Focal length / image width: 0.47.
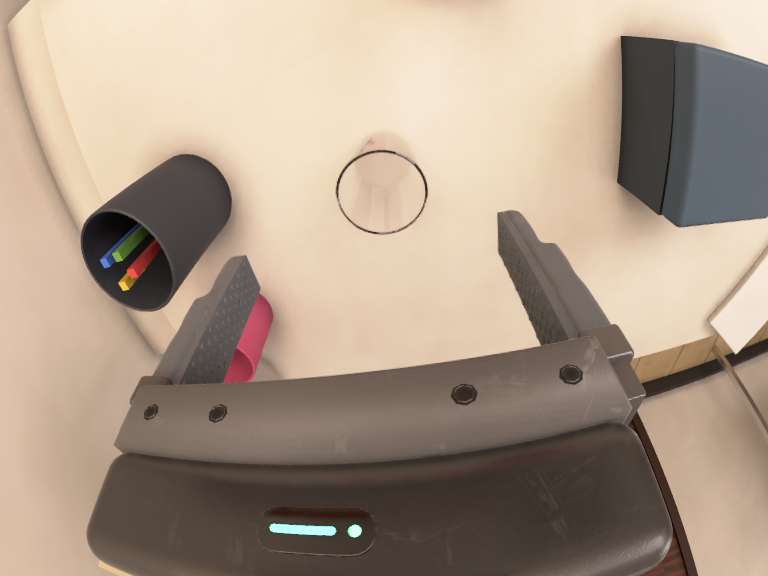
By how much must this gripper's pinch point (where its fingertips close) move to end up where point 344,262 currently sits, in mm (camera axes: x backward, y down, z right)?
(-238, -12, -37)

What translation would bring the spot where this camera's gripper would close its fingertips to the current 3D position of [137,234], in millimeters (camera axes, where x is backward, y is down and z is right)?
(-87, -27, -193)

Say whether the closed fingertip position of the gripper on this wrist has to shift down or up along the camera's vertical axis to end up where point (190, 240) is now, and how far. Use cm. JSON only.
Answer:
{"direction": "up", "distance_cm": 2.3}

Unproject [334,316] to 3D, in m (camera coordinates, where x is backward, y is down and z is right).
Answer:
(-0.439, 0.035, -0.061)

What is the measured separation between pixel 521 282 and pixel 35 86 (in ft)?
2.07

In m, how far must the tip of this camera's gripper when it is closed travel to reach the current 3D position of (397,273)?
0.25

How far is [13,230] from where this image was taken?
0.29 m

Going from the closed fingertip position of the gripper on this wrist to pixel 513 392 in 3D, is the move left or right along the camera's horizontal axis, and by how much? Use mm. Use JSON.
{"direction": "right", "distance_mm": 29}

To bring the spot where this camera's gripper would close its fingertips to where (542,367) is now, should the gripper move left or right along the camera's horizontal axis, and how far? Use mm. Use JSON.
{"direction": "right", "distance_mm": 36}

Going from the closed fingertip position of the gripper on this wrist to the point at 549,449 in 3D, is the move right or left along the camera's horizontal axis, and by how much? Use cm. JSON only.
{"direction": "right", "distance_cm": 3.2}

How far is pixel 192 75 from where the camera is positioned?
263 mm

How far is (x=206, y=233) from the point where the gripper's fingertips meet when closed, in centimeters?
21.0

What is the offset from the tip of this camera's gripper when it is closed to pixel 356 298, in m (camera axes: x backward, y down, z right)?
(-0.268, 0.028, -0.026)

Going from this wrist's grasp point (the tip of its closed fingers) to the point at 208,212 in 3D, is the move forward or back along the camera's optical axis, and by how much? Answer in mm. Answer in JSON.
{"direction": "forward", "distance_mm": 140}

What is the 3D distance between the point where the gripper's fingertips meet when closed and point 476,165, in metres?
0.22

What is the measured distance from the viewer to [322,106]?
0.29m

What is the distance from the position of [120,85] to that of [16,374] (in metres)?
0.38

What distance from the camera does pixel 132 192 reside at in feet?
0.76

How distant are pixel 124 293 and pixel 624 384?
35.4 centimetres

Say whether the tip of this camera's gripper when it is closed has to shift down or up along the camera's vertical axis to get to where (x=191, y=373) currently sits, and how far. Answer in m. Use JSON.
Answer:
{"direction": "down", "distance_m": 0.043}
